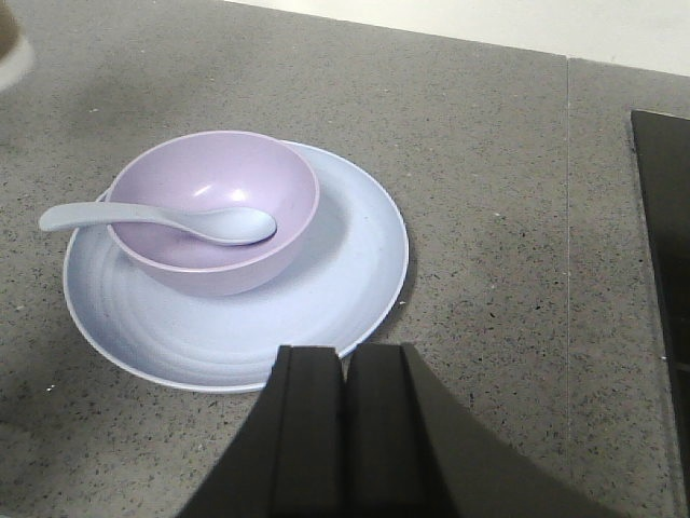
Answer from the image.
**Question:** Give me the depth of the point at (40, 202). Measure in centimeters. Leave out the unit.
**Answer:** 41.5

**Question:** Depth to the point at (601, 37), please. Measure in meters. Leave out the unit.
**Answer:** 0.593

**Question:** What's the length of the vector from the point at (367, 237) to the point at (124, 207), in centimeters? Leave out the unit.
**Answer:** 16.3

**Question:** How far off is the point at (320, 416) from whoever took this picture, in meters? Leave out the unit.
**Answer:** 0.086

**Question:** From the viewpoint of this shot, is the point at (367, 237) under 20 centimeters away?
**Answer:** No

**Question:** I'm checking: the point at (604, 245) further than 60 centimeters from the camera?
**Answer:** No

